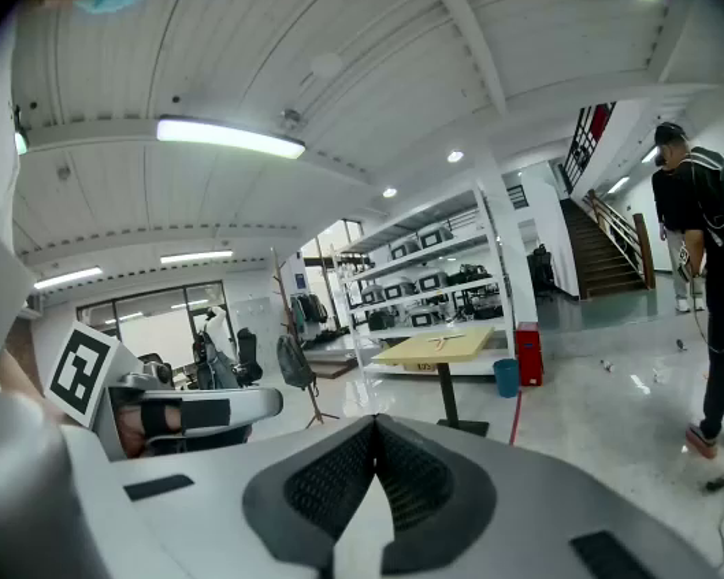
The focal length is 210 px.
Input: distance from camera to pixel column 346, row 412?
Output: about 1.94 m
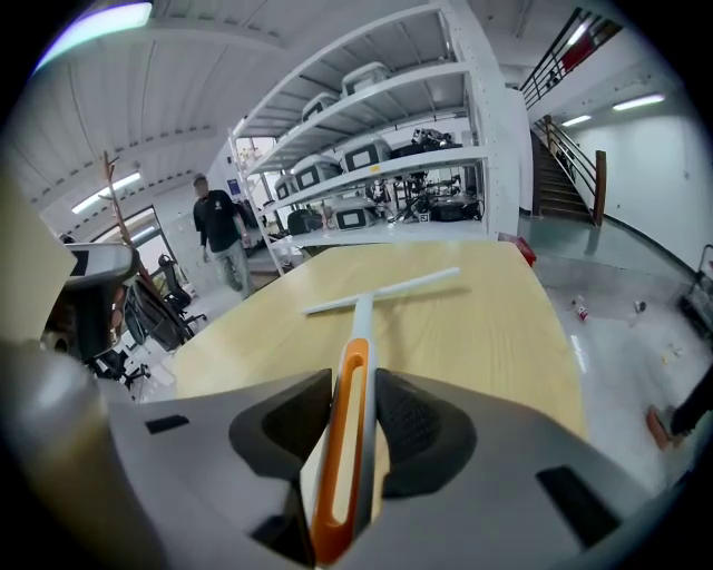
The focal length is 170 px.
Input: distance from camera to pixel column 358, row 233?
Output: about 1.22 m
